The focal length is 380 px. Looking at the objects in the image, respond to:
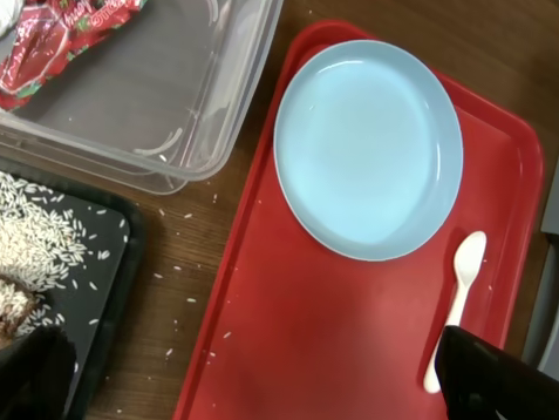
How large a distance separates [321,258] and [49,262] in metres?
0.208

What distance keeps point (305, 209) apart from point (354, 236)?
0.053m

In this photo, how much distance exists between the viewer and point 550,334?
0.388 meters

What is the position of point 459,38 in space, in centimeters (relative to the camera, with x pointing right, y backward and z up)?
(18.0, -39.0, 17.2)

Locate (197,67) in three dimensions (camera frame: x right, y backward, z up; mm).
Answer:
(-63, -288, 109)

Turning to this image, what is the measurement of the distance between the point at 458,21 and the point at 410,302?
281 mm

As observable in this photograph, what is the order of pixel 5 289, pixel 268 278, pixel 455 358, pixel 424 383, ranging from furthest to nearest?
pixel 424 383, pixel 268 278, pixel 5 289, pixel 455 358

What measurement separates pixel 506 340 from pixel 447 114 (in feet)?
0.807

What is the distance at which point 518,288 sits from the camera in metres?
0.417

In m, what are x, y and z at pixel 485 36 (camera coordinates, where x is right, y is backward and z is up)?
(0.212, -0.403, 0.178)

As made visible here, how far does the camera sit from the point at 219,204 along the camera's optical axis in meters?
0.298

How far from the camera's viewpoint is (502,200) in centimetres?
40.4

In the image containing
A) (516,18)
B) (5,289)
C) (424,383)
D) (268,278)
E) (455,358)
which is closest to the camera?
(455,358)

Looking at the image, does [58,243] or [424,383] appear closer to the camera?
[58,243]

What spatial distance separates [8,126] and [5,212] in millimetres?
57

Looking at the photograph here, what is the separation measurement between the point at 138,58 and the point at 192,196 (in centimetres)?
10.9

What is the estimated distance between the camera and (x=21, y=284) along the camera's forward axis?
0.242 meters

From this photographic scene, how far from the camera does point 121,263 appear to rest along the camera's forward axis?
0.268 m

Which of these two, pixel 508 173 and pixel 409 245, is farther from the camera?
pixel 508 173

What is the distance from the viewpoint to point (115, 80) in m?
0.268

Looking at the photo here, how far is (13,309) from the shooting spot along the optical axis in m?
0.225

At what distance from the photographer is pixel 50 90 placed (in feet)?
0.827
